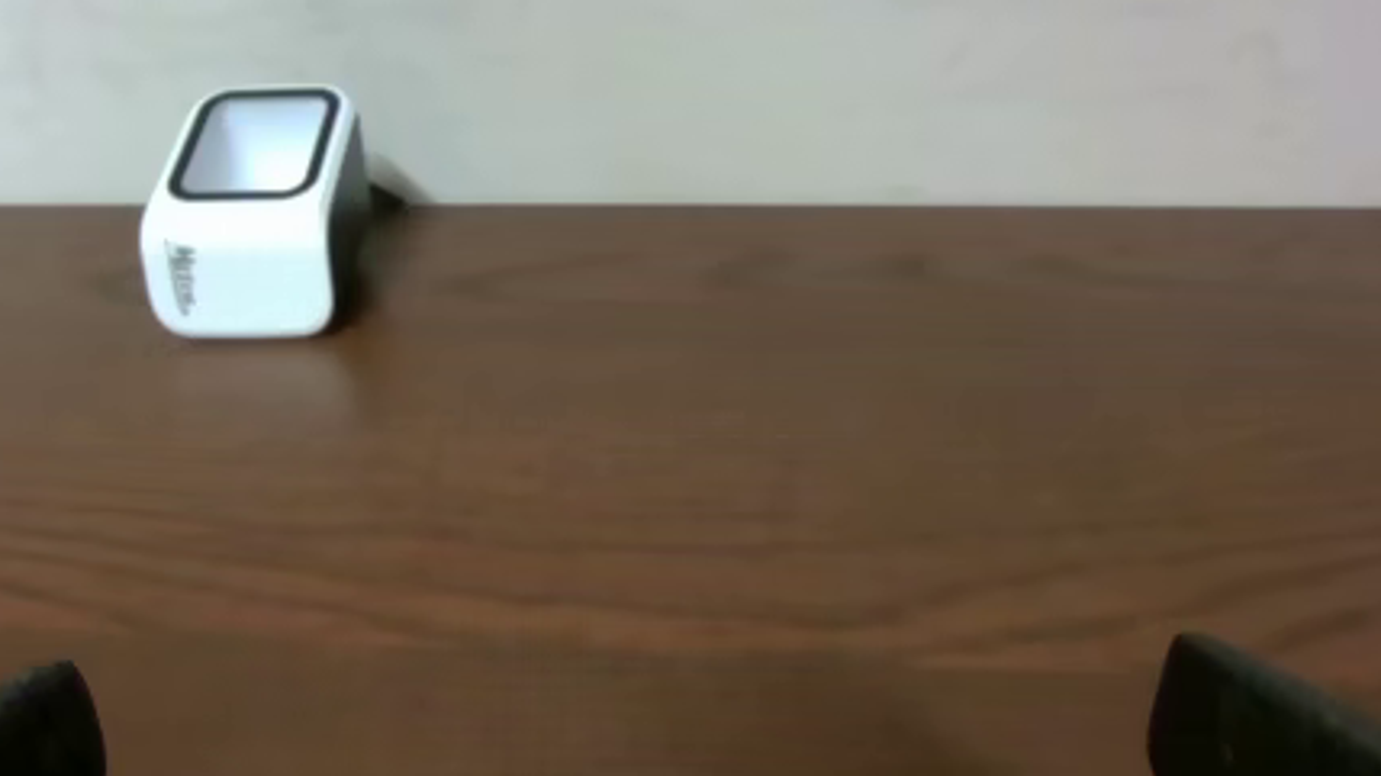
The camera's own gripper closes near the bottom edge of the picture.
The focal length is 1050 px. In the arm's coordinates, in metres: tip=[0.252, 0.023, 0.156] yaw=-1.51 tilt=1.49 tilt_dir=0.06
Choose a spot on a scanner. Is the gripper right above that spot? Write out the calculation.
Scanner: pixel (255, 217)
Where the gripper would land: below the picture
Gap right in the picture ≈ -0.160 m
Gap up in the picture ≈ 0.368 m
Picture right, in the arm's axes = (cos(yaw), sin(yaw)) = (cos(-1.51), sin(-1.51)) = (0.061, -0.998)
Picture up, in the arm's axes = (-sin(yaw), cos(yaw)) = (0.998, 0.061)
Move = gap right · picture right + gap up · picture up = -0.160 · (0.061, -0.998) + 0.368 · (0.998, 0.061) = (0.358, 0.182) m
Goal = tip + move = (0.252, 0.023) + (0.358, 0.182) = (0.610, 0.205) m
Length of the move = √(0.358² + 0.182²) = 0.402 m
Lined up (within 0.02 m)? 0.402 ≥ 0.02, so no
